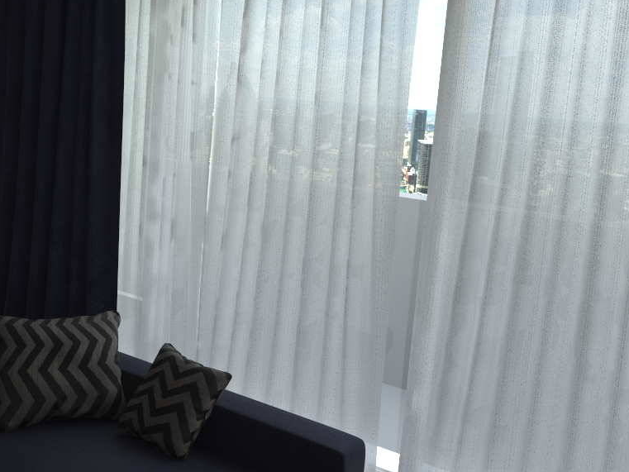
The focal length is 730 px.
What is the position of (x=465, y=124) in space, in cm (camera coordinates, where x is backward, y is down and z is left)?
(-301, -46, -62)

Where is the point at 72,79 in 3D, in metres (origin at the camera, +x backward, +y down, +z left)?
(-4.22, -0.92, 1.43)

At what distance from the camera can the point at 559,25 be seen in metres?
2.73

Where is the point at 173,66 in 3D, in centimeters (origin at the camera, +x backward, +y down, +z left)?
(-389, -92, 76)

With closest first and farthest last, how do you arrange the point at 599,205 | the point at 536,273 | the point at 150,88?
the point at 599,205
the point at 536,273
the point at 150,88

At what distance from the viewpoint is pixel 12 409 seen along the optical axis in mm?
3025

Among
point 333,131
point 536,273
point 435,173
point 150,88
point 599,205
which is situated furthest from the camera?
point 150,88

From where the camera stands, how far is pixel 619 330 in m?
2.76

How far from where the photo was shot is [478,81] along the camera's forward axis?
299 centimetres

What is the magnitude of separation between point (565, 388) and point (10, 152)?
3.55 m

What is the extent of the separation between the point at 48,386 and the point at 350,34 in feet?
6.65

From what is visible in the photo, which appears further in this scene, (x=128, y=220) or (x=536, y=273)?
(x=128, y=220)

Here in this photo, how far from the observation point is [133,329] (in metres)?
4.30

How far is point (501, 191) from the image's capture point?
294 cm

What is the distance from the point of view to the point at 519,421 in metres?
3.02

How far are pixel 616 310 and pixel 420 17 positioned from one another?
1.48 meters

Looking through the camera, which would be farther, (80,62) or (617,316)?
(80,62)

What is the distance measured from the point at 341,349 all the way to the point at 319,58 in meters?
1.37

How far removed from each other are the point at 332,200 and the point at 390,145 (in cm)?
40

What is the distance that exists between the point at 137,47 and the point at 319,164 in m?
1.37

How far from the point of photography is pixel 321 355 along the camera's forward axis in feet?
11.6

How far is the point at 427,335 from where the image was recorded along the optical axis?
319cm
